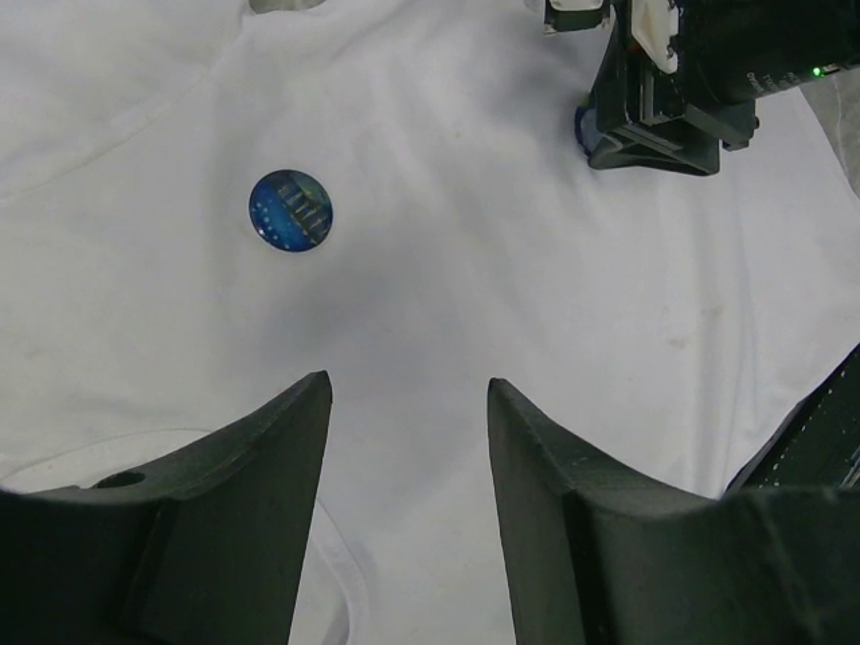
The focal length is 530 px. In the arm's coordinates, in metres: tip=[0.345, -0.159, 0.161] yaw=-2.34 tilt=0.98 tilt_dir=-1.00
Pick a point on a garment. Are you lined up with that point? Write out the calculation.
Garment: at (664, 309)
Where the gripper would land, going straight down: (332, 371)
Gap right in the picture ≈ 0.227 m
Gap up in the picture ≈ 0.043 m
Picture right, in the arm's axes = (cos(yaw), sin(yaw)) = (cos(-2.34), sin(-2.34)) = (-0.696, -0.718)
Picture up, in the arm's axes = (-sin(yaw), cos(yaw)) = (0.718, -0.696)
Move = gap right * picture right + gap up * picture up = 0.227 * (-0.696, -0.718) + 0.043 * (0.718, -0.696) = (-0.127, -0.193) m
Target = tip + move = (0.345, -0.159) + (-0.127, -0.193) = (0.218, -0.352) m
Distance to move = sqrt((-0.127)^2 + (-0.193)^2) = 0.231 m
Lined up (within 0.02 m)? 0.231 >= 0.02, so no
